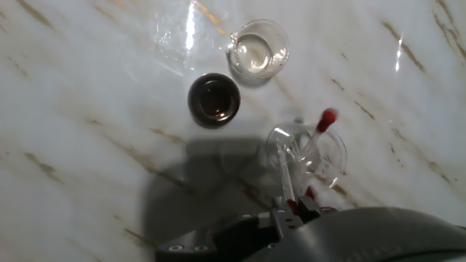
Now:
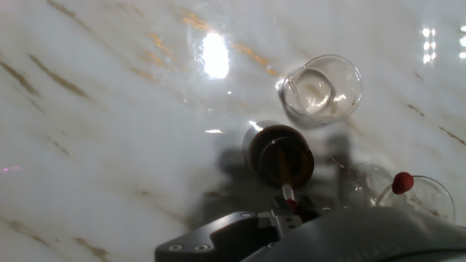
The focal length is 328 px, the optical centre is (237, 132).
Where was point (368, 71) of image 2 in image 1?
[303, 45]
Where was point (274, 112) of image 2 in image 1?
[220, 67]
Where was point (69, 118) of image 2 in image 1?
[32, 43]
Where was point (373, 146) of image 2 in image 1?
[299, 109]
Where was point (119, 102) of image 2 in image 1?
[80, 35]
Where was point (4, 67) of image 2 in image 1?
out of view
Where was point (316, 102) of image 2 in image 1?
[256, 64]
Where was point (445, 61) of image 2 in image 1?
[367, 47]
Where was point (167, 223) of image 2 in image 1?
[112, 151]
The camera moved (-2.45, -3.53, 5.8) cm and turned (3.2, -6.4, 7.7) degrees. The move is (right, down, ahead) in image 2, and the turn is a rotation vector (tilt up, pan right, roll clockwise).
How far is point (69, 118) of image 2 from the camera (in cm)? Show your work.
Same point in image 1: (32, 43)
Lens distortion: small
With the camera's turn undone = (32, 43) rotated by (-3.2, 6.4, -7.7) degrees = (74, 91)
Parallax in y = 91 − 118 = -27 px
Pixels from centre = 91 − 132 = -41 px
Depth = (focal length × move down − pixels from centre × move ahead) ÷ parallax = (328 × (-3.53) − (-41) × 5.8) ÷ (-27) = (-1157.84 − (-237.8)) ÷ (-27) = -920.04 ÷ (-27) = 34.1 cm
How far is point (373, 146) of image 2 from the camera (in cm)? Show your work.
Same point in image 1: (299, 109)
Lens distortion: small
With the camera's turn undone = (299, 109) rotated by (-3.2, 6.4, -7.7) degrees = (335, 116)
Parallax in x = 335 − 373 = -38 px
Pixels from centre = 335 − 237 = 98 px
Depth = (focal length × move right − pixels from centre × move ahead) ÷ parallax = (328 × (-2.45) − 98 × 5.8) ÷ (-38) = (-803.6 − 568.4) ÷ (-38) = -1372 ÷ (-38) = 36.1 cm
